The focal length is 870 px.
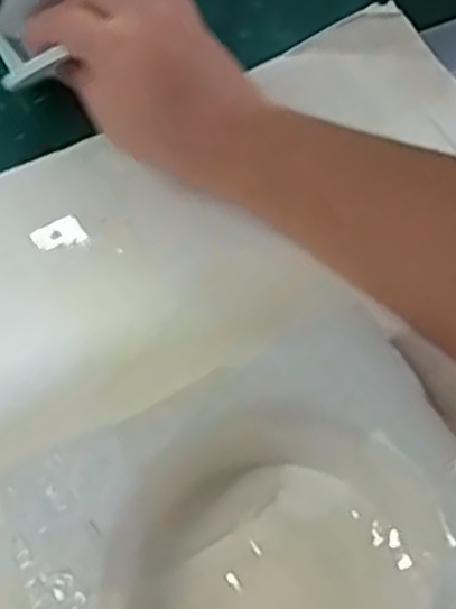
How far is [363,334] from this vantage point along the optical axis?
1.070ft

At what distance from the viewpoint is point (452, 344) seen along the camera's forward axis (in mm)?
343

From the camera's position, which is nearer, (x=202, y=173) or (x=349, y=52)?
(x=202, y=173)

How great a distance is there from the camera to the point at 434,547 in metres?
0.292

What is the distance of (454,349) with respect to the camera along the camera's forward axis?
344 mm

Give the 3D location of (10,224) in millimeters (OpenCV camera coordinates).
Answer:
(-107, -40, 427)

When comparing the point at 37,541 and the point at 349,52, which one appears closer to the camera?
the point at 37,541

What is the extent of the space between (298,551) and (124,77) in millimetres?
207

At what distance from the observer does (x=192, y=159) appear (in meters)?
0.377

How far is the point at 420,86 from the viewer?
448 mm

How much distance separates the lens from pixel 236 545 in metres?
0.324

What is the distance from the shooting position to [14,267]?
41.7 cm

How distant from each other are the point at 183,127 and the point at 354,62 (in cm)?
13.5

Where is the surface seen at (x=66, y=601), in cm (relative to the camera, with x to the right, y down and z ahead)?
(-4.9, 9.0, 28.0)

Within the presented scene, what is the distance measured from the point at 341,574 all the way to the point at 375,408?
0.193 ft

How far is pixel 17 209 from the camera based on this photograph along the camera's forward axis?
0.427 meters

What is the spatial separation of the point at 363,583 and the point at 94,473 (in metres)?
0.101

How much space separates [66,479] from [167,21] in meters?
0.200

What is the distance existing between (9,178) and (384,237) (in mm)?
196

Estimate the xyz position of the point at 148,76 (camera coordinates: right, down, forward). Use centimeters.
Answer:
(-3.5, -10.0, 37.3)

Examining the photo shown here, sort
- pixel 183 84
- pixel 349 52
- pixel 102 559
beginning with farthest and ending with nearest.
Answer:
pixel 349 52 → pixel 183 84 → pixel 102 559

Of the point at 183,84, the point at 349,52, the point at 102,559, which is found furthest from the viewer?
the point at 349,52
